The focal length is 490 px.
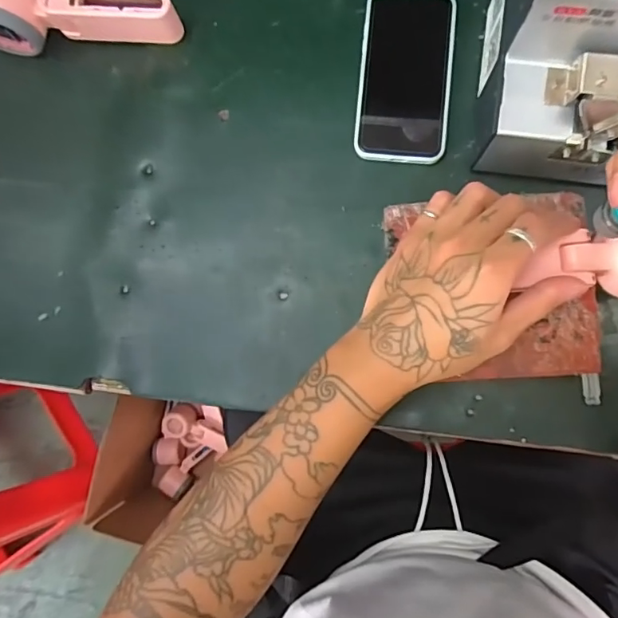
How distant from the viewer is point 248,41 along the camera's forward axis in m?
0.42

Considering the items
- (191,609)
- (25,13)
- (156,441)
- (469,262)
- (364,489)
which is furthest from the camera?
(156,441)

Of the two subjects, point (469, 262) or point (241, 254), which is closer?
point (469, 262)

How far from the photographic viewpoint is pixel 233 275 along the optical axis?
41.3cm

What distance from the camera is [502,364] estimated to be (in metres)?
0.34

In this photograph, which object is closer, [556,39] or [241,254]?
[556,39]

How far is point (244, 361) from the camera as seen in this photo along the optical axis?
1.323ft

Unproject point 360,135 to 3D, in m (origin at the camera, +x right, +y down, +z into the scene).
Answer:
(0.043, -0.144, 0.397)

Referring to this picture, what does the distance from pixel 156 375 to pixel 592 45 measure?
0.39 metres

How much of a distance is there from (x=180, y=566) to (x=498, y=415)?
0.806ft

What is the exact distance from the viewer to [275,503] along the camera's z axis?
1.065 feet

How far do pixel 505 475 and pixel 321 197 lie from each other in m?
0.39

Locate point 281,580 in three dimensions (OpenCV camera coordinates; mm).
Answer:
(-24, 257, 490)

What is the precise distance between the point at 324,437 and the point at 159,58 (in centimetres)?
34.5

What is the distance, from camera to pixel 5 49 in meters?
0.42

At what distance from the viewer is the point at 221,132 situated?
1.381ft

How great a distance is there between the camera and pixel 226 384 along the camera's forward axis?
0.40m

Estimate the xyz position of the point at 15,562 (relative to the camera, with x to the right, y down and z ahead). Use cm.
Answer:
(-60.4, 52.1, 110.3)

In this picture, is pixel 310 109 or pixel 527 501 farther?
pixel 527 501

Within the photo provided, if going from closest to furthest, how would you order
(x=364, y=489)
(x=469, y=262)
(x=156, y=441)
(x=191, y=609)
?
(x=469, y=262) → (x=191, y=609) → (x=364, y=489) → (x=156, y=441)

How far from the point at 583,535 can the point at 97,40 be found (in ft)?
2.20

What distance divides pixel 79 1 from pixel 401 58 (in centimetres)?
26.2

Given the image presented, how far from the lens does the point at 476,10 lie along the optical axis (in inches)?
15.47
